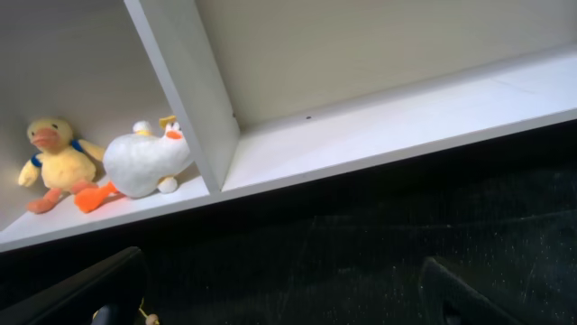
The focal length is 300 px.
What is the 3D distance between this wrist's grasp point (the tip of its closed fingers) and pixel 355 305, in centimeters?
19.8

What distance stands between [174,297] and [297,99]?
12.95 inches

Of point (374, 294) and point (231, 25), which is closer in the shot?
point (374, 294)

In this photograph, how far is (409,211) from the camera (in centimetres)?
34.7

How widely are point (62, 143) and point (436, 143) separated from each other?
0.484 meters

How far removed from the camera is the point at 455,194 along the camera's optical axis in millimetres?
351

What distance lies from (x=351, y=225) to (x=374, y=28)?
0.293 m

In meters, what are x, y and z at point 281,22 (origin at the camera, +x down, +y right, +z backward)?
(-0.207, -0.008, -0.425)

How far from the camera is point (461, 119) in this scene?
1.061ft

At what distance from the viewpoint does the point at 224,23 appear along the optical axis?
1.380 ft

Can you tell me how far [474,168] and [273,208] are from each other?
27.4 centimetres

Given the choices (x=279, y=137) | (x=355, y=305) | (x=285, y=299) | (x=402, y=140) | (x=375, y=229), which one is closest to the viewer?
(x=355, y=305)

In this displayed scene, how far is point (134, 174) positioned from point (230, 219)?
0.146 metres

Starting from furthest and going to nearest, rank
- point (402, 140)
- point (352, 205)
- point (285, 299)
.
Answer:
point (352, 205)
point (402, 140)
point (285, 299)

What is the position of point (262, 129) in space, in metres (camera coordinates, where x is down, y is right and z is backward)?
(-0.056, -0.038, -0.464)

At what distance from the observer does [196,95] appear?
0.323 metres

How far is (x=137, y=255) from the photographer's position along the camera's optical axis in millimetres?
89

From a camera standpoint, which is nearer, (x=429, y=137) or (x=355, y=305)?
(x=355, y=305)

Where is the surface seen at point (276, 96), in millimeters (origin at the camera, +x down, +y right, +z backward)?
(-111, -17, -475)

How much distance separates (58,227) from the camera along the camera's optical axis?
34.7cm

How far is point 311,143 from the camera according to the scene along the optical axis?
37.3cm

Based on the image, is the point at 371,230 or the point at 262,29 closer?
the point at 371,230

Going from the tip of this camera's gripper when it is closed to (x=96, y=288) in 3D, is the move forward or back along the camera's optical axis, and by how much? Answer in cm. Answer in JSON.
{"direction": "back", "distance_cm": 2.8}

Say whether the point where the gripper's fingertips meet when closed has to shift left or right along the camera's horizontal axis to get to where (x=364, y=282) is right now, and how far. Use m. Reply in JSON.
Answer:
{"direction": "right", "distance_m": 0.074}

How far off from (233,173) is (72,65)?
0.285m

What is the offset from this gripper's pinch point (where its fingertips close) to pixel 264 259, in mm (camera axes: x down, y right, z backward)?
(78, -26, -242)

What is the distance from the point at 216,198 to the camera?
12.72 inches
